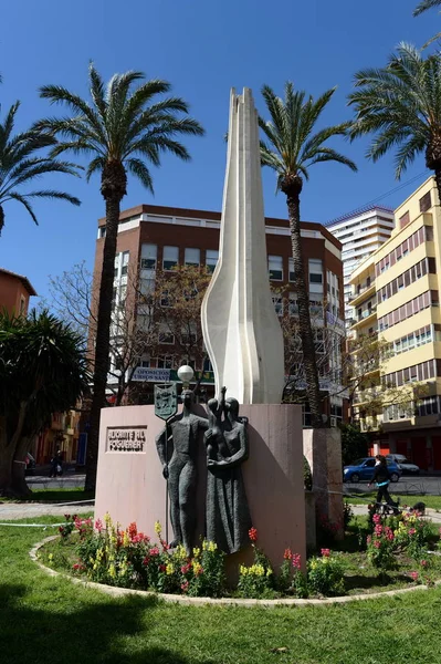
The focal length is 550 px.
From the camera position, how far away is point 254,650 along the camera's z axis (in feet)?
14.6

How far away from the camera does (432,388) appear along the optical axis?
41.2m

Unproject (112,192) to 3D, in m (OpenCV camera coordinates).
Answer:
(-4.06, -5.24, 20.52)

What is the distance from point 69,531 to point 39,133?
1911 centimetres

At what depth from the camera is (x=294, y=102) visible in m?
21.0

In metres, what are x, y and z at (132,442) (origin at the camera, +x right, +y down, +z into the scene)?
(-1.26, 1.57, 7.80)

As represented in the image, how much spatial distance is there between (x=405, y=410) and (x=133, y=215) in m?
28.1

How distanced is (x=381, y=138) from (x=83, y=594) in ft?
62.4

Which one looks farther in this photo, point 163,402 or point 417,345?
point 417,345

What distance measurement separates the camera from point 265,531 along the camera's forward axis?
21.7 ft

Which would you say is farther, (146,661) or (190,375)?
(190,375)

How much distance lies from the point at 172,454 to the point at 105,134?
16.8 metres

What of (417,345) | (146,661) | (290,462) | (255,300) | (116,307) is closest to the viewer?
(146,661)

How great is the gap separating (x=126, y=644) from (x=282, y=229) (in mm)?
46782

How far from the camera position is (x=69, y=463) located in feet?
212

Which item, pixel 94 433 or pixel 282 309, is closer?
pixel 94 433

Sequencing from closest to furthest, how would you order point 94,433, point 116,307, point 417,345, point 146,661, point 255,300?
point 146,661 < point 255,300 < point 94,433 < point 116,307 < point 417,345

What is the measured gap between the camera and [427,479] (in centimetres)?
3177

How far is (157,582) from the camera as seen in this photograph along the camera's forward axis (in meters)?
6.23

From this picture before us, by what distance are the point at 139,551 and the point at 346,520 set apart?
6.55 m

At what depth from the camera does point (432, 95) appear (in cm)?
1872

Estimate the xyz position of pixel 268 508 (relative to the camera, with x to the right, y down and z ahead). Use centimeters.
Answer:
(58, 215, 667)

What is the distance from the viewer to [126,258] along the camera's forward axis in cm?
4628
